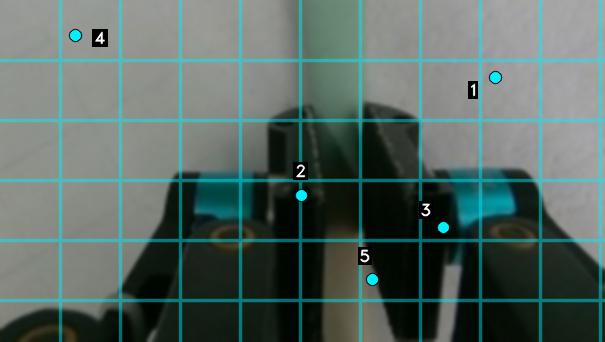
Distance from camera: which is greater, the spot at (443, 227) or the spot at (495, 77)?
the spot at (495, 77)
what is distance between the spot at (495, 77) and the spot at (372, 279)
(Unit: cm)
roughly 5.0 cm
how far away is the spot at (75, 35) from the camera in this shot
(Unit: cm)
roughly 11.1 cm
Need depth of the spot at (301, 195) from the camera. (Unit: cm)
roughly 7.2 cm
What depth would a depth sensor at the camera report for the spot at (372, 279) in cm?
roughly 9.6 cm
